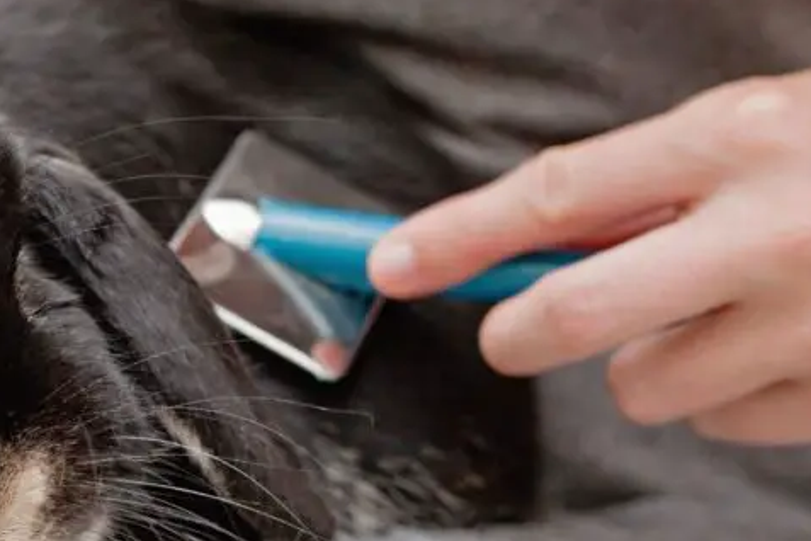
Prompt: Looking at this photo, what's the depth of the grooming brush, in millimeters? Answer in a sentence.
Response: The grooming brush is at a depth of 584 millimetres.

Prompt: Identify whichever of the surface at 245,167 and the surface at 801,102 lies farther from the camera. Answer in a sentence.
Response: Comparing the surface at 801,102 and the surface at 245,167, the more distant object is the surface at 245,167.

Prompt: How much distance lies between the grooming brush at 306,256 and the surface at 245,167, point to point, in millimeters? Answer in a sentence.
Response: The distance from the grooming brush at 306,256 to the surface at 245,167 is 45 millimetres.

Prompt: So how far away from us is the surface at 359,99 in this picture, in millimeters? Answer in a sentence.
Response: From where the picture was taken, the surface at 359,99 is about 654 millimetres away.

Prompt: Less than 830 millimetres from the camera: is that where the surface at 805,489 is? Write 1 for yes and 0 for no.
Response: 1

